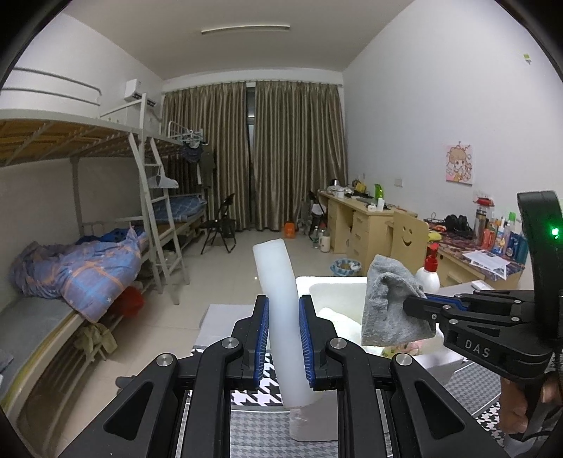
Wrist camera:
What distance is the point at (421, 245) from the camera at?
Options: 1.044 m | 0.177 m | 0.320 m | 0.578 m
1.044 m

From the camera's viewpoint, is the point at (122, 119) closer in than the point at (312, 370)?
Options: No | Yes
No

Please identify which of the point at (408, 283) and the point at (189, 148) is nearest the camera.
Options: the point at (408, 283) | the point at (189, 148)
the point at (408, 283)

Find the depth of the point at (253, 244).
Options: 3.223 m | 1.559 m | 0.754 m | 6.663 m
3.223 m

Check: the point at (348, 288) nearer than 0.2 m to camera?
Options: No | Yes
No

I want to know how far the point at (122, 119) is from the point at (312, 370).
Options: 3.467 m | 1.644 m
3.467 m

